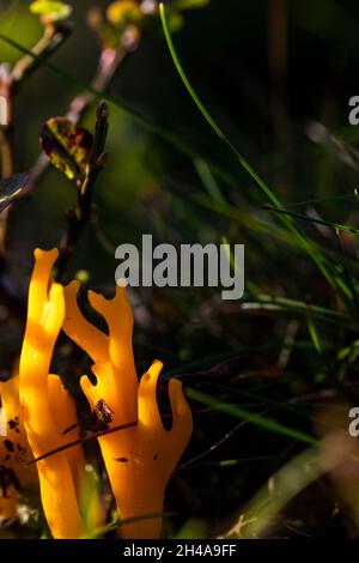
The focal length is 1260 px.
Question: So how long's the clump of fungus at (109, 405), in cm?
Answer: 5.2

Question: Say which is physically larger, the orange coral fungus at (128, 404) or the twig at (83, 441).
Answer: orange coral fungus

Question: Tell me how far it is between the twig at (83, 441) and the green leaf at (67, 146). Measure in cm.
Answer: 5.9

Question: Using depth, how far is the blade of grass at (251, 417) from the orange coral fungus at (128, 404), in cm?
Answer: 2.2

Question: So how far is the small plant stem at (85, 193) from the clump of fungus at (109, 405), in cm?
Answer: 4.6

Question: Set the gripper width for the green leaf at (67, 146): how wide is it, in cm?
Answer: 0.9

